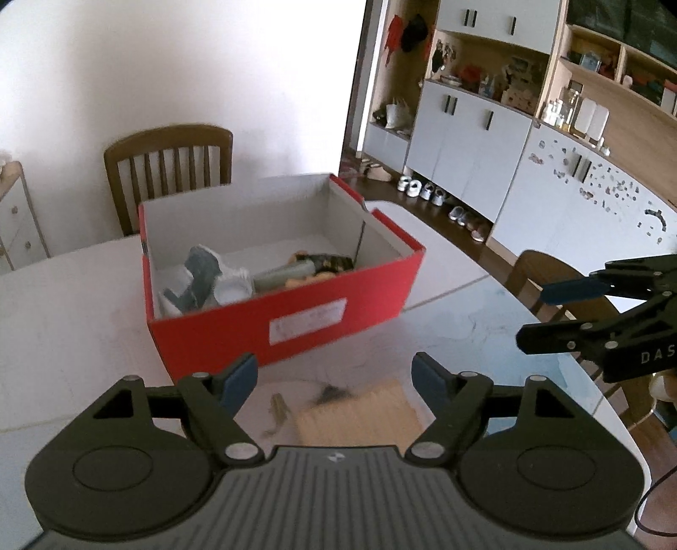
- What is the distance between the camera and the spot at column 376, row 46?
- 2.276m.
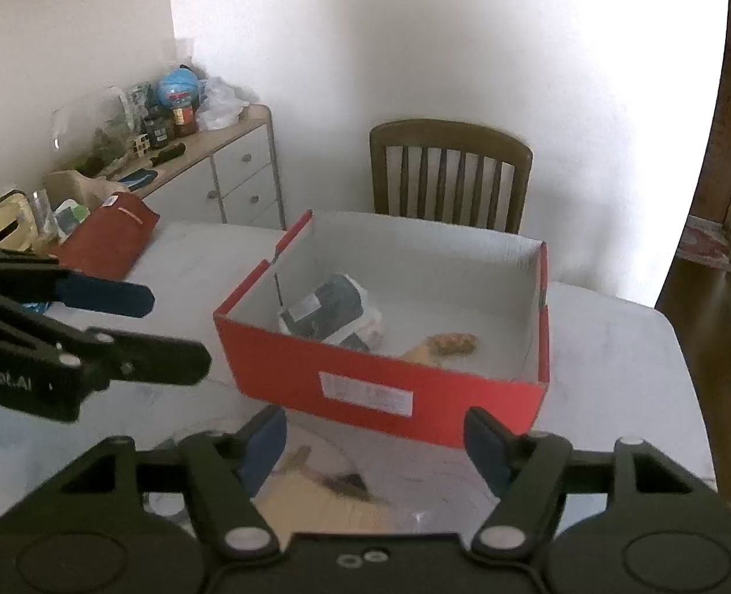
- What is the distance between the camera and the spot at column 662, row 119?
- 0.861m.
